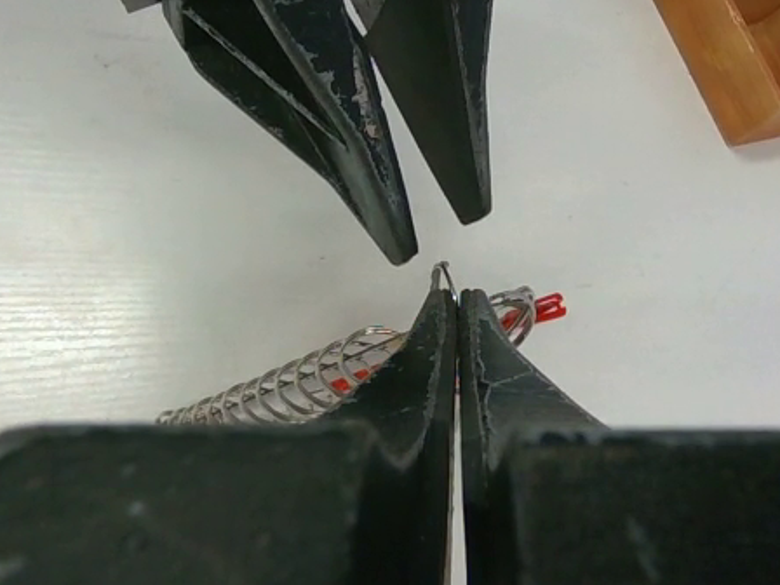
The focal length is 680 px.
sideways alignment to the wooden tray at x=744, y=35	right 0.167 m
the wooden tray depth along approach from fingertips	0.260 m
